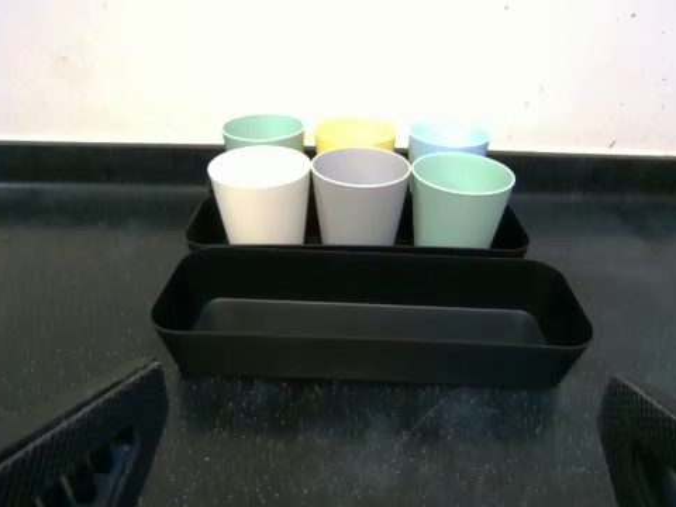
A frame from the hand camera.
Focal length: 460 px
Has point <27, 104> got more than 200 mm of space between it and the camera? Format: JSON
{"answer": true}
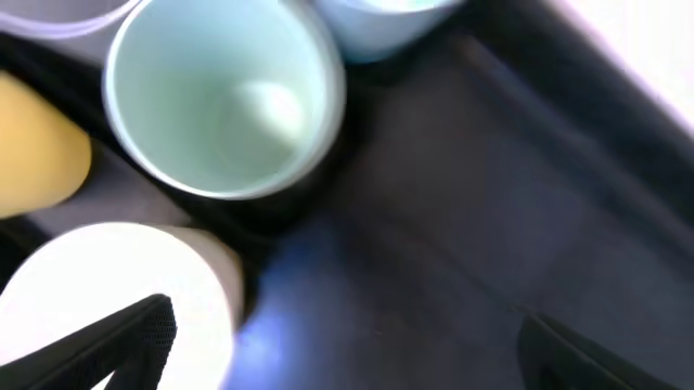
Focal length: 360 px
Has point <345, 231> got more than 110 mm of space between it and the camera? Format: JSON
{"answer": true}
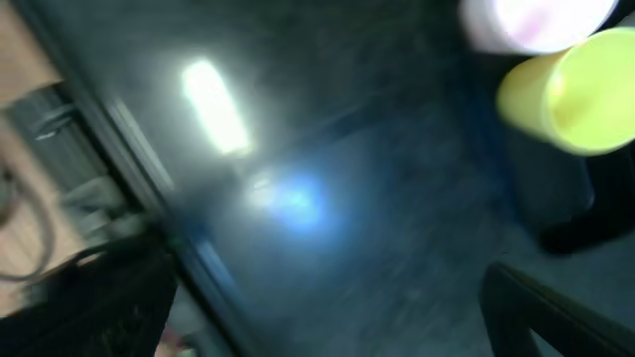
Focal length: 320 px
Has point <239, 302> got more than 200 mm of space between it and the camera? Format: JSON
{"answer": true}
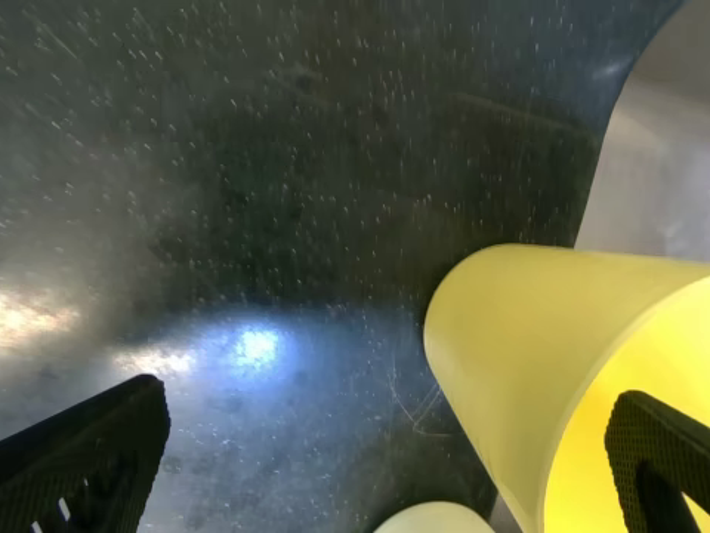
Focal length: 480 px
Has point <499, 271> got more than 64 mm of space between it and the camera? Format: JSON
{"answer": true}
